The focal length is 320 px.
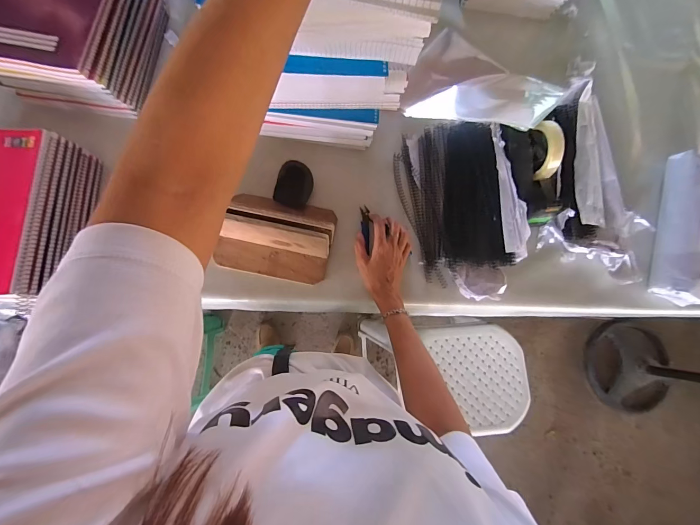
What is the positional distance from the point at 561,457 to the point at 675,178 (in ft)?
3.70

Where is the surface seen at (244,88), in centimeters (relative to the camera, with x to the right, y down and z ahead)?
(-6.3, -10.3, 18.9)

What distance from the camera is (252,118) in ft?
0.68

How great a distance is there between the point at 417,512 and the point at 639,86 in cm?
89.6

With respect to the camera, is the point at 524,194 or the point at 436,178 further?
the point at 436,178

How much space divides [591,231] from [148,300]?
0.71 metres

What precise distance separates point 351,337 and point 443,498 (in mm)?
1081

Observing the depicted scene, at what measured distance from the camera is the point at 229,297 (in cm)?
54.9

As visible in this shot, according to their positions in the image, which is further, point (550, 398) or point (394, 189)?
point (550, 398)

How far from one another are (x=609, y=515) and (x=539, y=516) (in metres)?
0.24

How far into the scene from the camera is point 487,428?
77.0 centimetres

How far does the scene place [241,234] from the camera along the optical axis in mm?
527

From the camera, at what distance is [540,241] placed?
61.6 centimetres

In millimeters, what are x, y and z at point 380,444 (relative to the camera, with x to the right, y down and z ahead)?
(25, 152, 268)

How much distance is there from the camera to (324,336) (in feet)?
4.26

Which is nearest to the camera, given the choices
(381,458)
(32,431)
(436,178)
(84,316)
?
(32,431)

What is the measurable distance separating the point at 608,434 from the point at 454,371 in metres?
0.95

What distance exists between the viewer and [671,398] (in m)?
1.32

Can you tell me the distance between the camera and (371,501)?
0.694 feet

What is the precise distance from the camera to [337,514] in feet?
0.65

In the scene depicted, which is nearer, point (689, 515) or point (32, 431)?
point (32, 431)

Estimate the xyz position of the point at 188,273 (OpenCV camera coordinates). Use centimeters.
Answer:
(-9.4, 0.7, 18.6)

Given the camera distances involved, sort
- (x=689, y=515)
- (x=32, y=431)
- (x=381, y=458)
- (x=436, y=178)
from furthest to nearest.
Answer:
1. (x=689, y=515)
2. (x=436, y=178)
3. (x=381, y=458)
4. (x=32, y=431)
